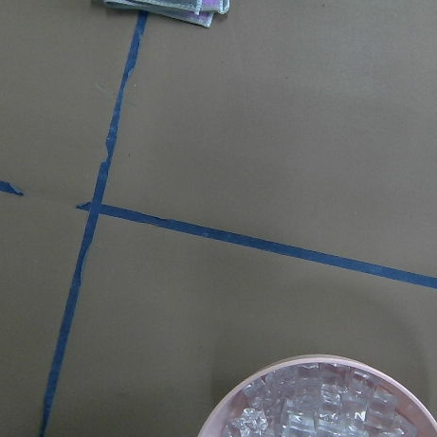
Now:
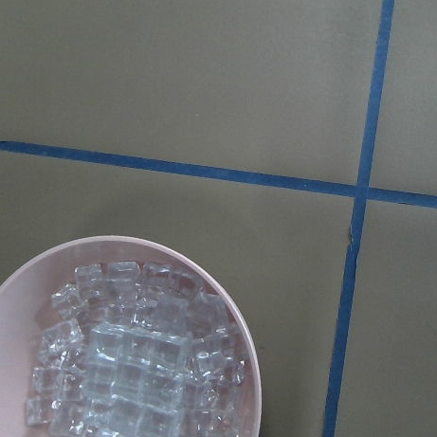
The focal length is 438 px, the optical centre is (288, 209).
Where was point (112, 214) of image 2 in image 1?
[273, 299]
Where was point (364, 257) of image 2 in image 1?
out of view
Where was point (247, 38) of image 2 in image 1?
[406, 146]
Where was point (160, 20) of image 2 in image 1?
[324, 118]
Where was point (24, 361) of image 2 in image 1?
out of view
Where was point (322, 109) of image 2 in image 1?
out of view
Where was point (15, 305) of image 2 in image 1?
[225, 403]
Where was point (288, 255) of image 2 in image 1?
[434, 348]
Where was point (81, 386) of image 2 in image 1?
out of view
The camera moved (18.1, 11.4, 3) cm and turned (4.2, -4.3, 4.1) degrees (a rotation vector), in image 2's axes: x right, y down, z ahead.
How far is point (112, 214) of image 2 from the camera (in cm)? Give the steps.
Same point in image 1: (273, 299)
Lens distortion: small
Without the rotation = (273, 299) rotated by (-4.2, 4.3, -4.1) degrees = (314, 333)
Shift in x = 314 - 112 = 202 px
Pixels from centre = 314 - 288 = 26 px
Depth = (focal length · move right - pixels from centre · move ahead) / shift = (438 · 18.1 - 26 · 3) / 202 = (7927.8 - 78) / 202 = 7849.8 / 202 = 38.9 cm
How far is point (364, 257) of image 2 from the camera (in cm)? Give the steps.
Same point in image 1: out of view, so can't triangulate
Depth by eye ≈ 36.1 cm
